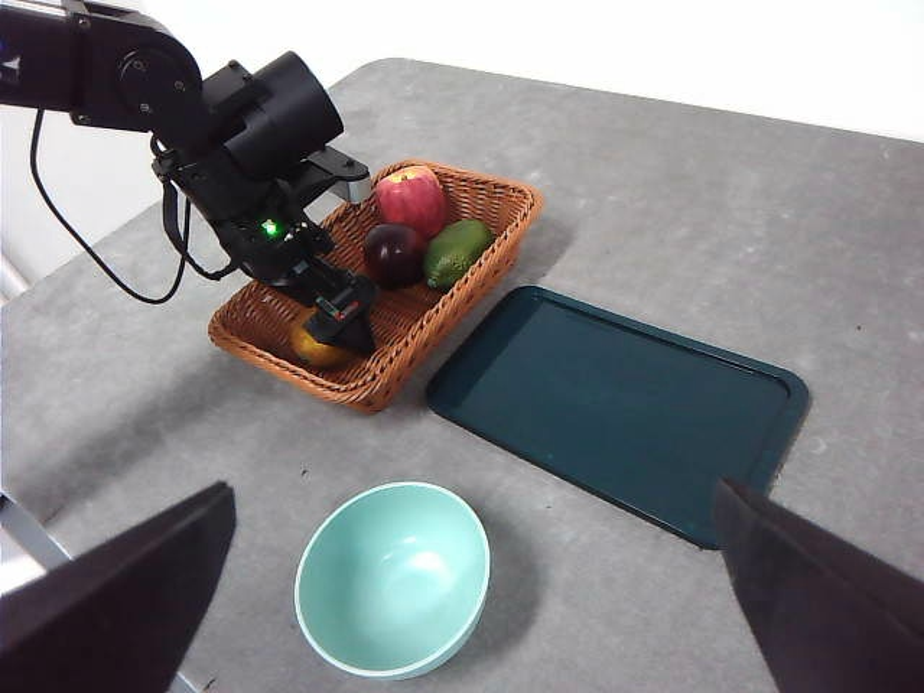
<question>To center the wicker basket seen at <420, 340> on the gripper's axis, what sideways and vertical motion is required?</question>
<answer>Left 4 centimeters, down 11 centimeters</answer>
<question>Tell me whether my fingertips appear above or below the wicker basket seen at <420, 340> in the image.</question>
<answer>Below</answer>
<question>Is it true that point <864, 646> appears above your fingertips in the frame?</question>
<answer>No</answer>
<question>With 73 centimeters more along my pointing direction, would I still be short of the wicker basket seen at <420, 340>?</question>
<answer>No</answer>
